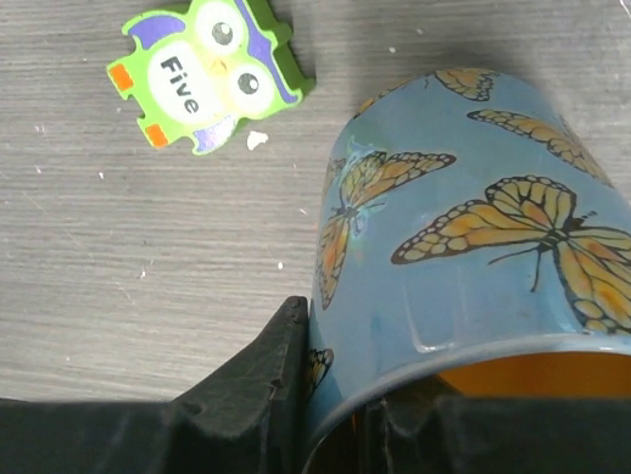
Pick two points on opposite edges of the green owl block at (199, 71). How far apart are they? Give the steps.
Actual span ≈ 6.7 cm
Opposite edges: (136, 102), (291, 26)
Apparent span = √((291 - 136)² + (102 - 26)²) = 173 px
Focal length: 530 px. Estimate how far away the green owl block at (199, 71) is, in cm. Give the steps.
Depth = focal length · actual span / apparent span = 530 · 6.7 / 173 = 20.5 cm
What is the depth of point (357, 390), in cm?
7.9
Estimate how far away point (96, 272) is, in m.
0.284
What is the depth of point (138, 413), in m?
0.034
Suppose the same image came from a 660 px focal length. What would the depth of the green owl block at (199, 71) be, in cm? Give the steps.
Depth = focal length · actual span / apparent span = 660 · 6.7 / 173 = 25.6 cm
